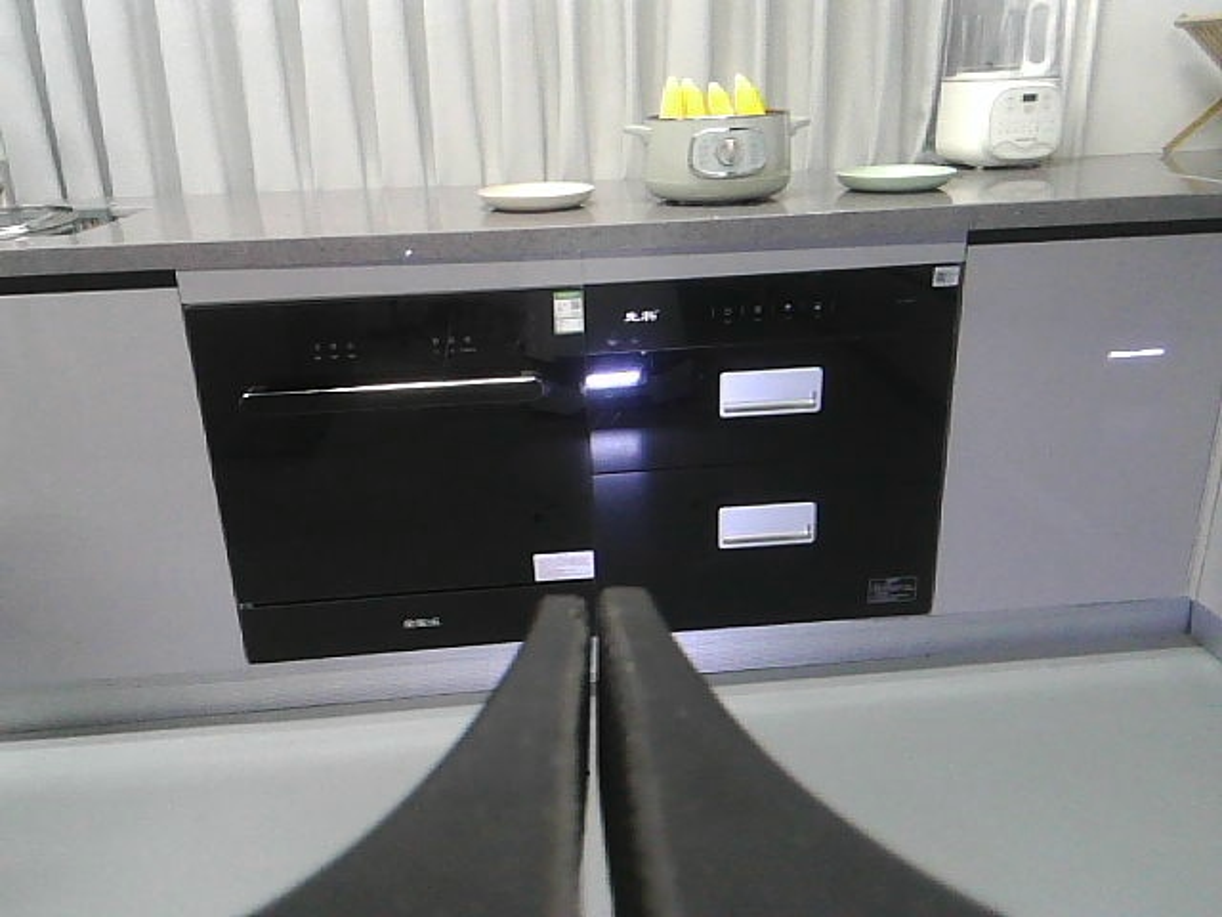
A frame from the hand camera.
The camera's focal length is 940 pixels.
1. Tell me the distance from the viewpoint to the pale green plate near 896,176. (in meters) Format: JSON
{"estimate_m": 1.57}
2. Tell me the distance from the viewpoint to the grey-green pot near 716,161. (in meters) Format: JSON
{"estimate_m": 1.47}
3. Tell me the distance from the viewpoint to the black oven near 384,461. (in meters) Format: JSON
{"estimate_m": 1.50}
4. Tell me the distance from the viewpoint to the cream plate near 537,191. (in meters) Format: JSON
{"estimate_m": 1.66}
